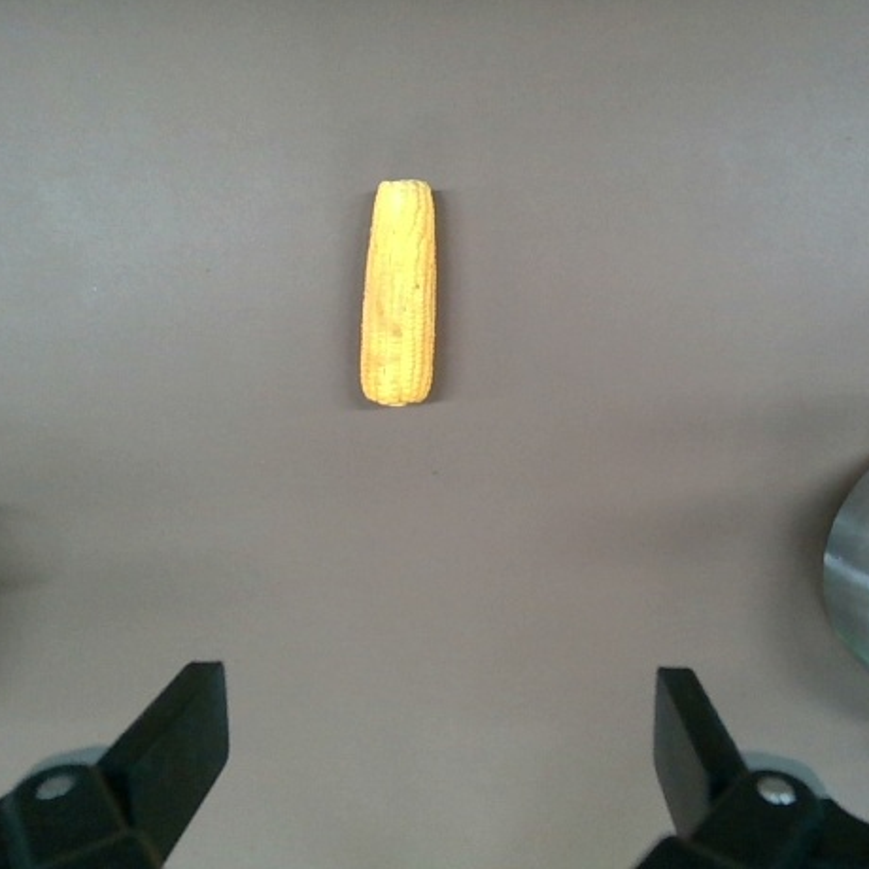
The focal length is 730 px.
how far to the corn seen at (401,265) from gripper tips in each direction
Measure in inches. Tell me briefly. You'd move 2.0 in to the left, 4.9 in up and 13.7 in forward.
